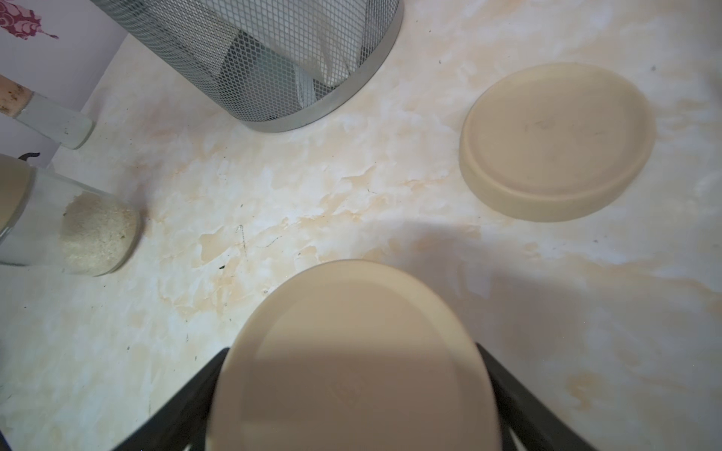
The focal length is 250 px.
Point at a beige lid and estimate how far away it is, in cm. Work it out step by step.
Position in the image: (354, 365)
Edges: (227, 355), (479, 355)
Span in the image = 479 - 227 = 252 px
Real span: about 7.3 cm
Distance = focal length * real span / span in the image = 250 * 7.3 / 252 = 7.2 cm
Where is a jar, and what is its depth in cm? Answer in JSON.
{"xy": [69, 226], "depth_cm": 23.2}
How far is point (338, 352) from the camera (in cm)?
7.3
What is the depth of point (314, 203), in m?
0.205
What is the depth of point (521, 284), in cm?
13.2
